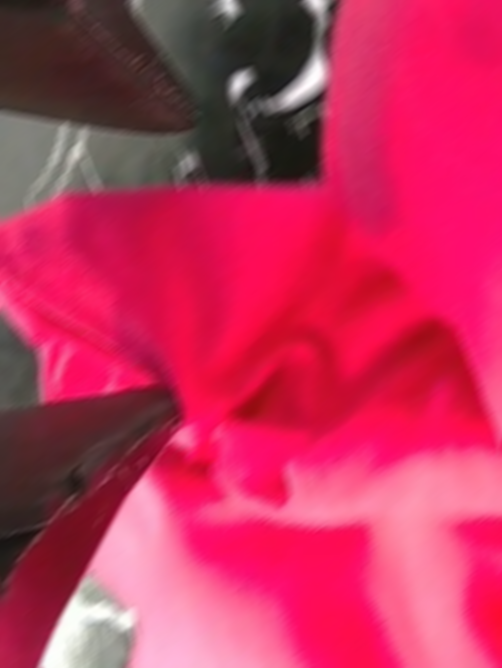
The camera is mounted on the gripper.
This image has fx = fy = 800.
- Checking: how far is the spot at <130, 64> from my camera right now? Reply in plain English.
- Along the camera's viewing axis, the spot at <130, 64> is 10.6 centimeters out.
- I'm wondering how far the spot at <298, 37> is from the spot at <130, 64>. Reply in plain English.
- A straight line from the spot at <130, 64> to the spot at <298, 37> would be 5.9 centimeters long.
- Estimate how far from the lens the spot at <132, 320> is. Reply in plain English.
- The estimated depth of the spot at <132, 320> from the camera is 15.3 centimeters.
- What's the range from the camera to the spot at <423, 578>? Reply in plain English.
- The distance from the camera to the spot at <423, 578> is 13.3 centimeters.
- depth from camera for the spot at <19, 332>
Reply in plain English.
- The spot at <19, 332> lies at roughly 19.2 centimeters from the camera.
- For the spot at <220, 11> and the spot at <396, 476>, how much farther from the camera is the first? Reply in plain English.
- Behind the spot at <396, 476>, at a greater camera distance, sits the spot at <220, 11>, by 3.4 centimeters.
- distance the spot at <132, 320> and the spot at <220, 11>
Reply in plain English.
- The spot at <132, 320> and the spot at <220, 11> sit about 6.7 centimeters from each other.
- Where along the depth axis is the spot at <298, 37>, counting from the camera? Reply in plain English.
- From the look of it, the spot at <298, 37> is 15.5 centimeters from the camera.
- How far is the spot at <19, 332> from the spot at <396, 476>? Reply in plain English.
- The spot at <396, 476> lies at a distance from the spot at <19, 332> of about 10.4 centimeters.
